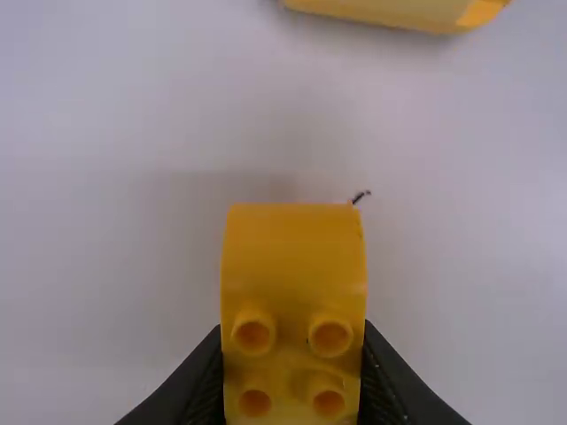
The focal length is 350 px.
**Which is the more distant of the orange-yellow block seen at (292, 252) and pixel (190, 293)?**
pixel (190, 293)

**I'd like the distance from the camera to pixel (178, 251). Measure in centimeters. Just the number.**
11.1

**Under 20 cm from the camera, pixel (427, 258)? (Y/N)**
Y.

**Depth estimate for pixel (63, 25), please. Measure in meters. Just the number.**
0.095

